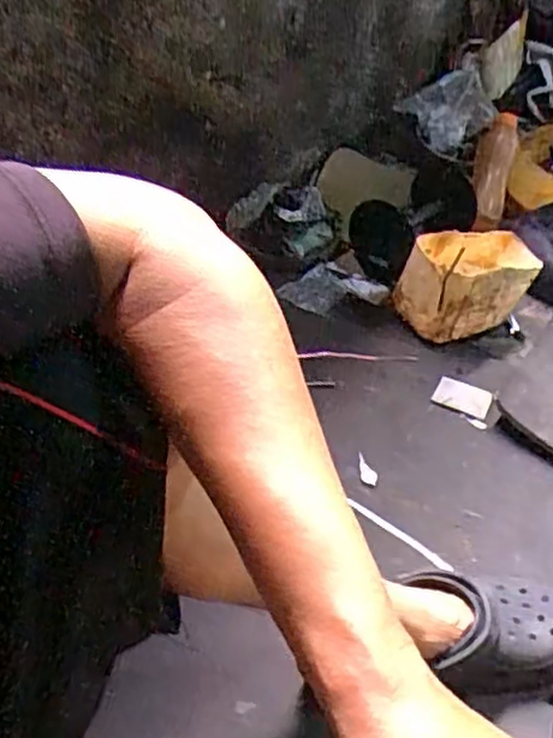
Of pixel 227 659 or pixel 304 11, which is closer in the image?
pixel 227 659

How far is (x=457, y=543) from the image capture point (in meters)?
0.787

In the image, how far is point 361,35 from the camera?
3.673 ft

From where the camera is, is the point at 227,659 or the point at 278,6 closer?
the point at 227,659

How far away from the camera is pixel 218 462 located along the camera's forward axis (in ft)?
0.943

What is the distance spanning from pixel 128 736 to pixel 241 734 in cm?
9.7

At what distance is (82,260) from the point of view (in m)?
0.299

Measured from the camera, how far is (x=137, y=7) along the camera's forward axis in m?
0.833

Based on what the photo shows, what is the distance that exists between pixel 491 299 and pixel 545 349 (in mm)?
139

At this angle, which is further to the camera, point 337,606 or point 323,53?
point 323,53

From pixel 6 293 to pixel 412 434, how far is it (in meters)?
0.683

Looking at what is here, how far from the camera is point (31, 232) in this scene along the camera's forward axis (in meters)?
0.291

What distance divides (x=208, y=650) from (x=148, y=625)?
0.859 feet

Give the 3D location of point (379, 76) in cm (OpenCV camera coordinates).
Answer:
(18.1, -51.3, 127.8)

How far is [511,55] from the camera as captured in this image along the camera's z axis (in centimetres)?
147.2

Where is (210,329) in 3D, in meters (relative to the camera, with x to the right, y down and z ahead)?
(-0.027, -0.016, 0.300)

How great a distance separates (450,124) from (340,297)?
476 millimetres

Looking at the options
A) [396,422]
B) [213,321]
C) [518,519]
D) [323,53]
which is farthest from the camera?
[323,53]

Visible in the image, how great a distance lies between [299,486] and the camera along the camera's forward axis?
280mm

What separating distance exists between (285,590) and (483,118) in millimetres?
1241

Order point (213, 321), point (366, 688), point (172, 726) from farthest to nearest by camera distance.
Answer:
1. point (172, 726)
2. point (213, 321)
3. point (366, 688)

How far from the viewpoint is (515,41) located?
1.441m

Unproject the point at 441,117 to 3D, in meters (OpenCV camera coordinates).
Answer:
(0.297, -0.451, 1.300)
